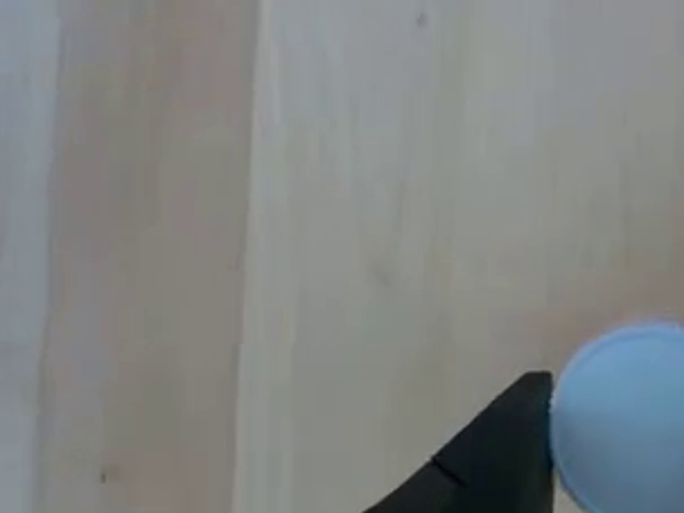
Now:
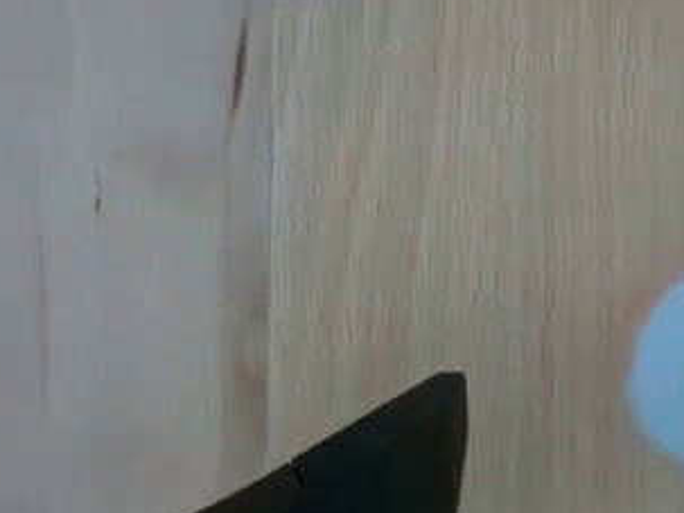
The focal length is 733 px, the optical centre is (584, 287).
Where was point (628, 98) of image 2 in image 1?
out of view
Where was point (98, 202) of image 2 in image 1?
out of view
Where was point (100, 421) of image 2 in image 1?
out of view
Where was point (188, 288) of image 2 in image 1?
out of view
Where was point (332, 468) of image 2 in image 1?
on the gripper
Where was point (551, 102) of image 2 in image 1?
out of view
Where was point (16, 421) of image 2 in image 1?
out of view
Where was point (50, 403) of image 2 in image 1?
out of view
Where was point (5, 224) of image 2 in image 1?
out of view
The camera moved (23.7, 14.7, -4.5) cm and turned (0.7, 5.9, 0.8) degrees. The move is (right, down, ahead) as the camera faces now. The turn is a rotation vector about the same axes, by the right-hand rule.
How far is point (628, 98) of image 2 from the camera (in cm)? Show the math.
Match in image 1: out of view, so can't triangulate
Depth by eye ≈ 15.0 cm
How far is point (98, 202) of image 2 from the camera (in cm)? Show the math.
Match in image 1: out of view, so can't triangulate
Depth by eye ≈ 19.6 cm
